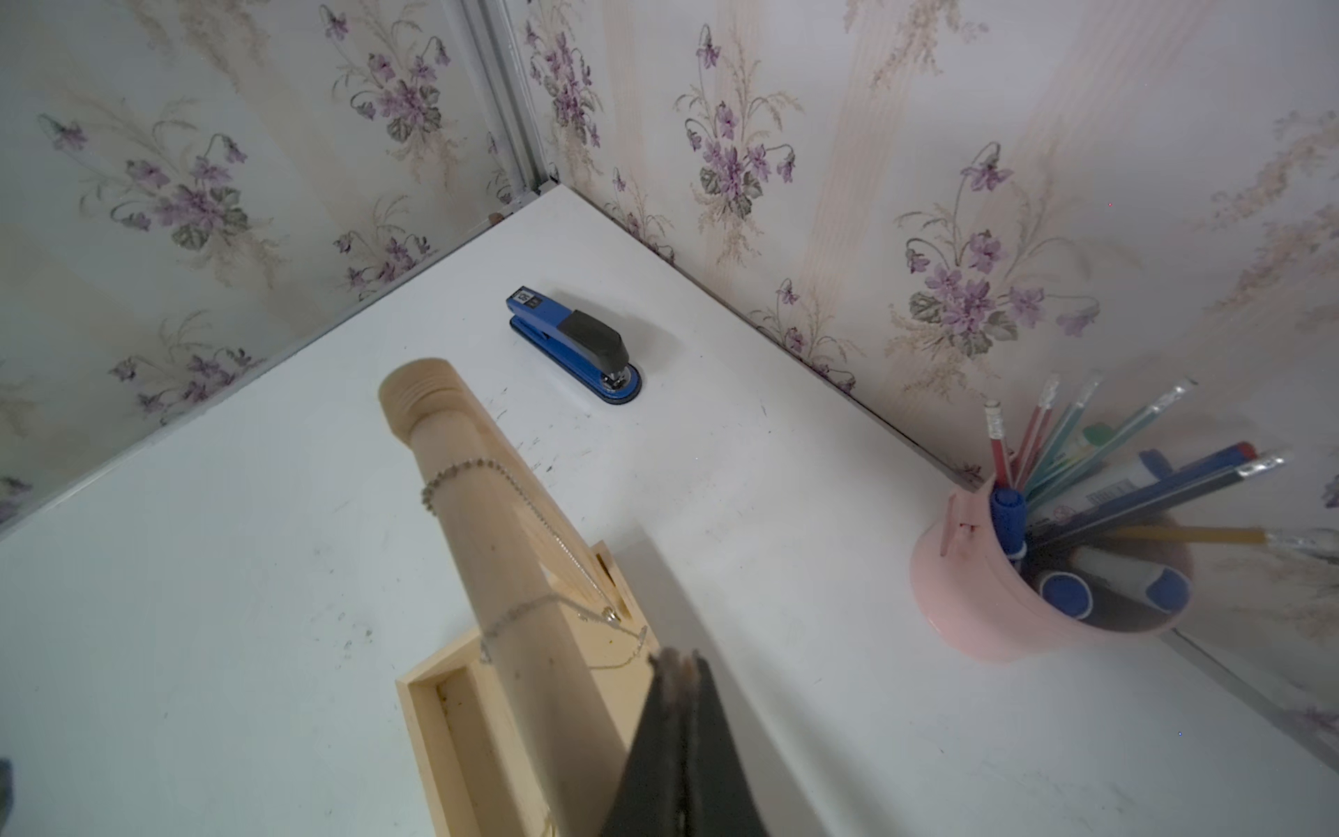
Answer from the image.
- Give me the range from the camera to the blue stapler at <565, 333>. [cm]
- 40.5 cm
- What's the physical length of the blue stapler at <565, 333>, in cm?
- 14.9 cm
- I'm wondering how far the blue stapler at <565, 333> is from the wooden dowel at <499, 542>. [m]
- 0.308 m
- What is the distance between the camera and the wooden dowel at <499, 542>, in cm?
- 11.6 cm
